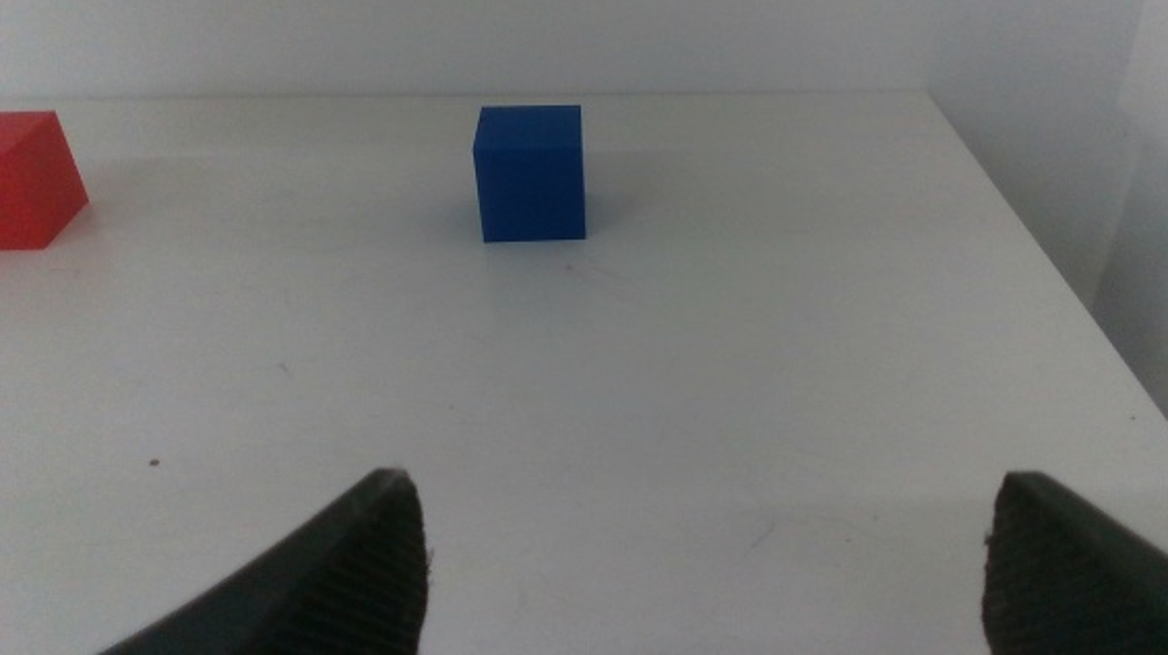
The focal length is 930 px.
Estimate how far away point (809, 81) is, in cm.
65.4
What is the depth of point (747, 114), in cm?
61.9
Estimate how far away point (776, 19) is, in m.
0.629
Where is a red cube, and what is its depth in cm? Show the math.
Location: (38, 180)
Edge pixels: (44, 112), (44, 246)
Span in pixels = 246 - 112 = 134 px
Physical span: about 6.7 cm
Depth = focal length * physical span / span in pixels = 930 * 6.7 / 134 = 46.5 cm
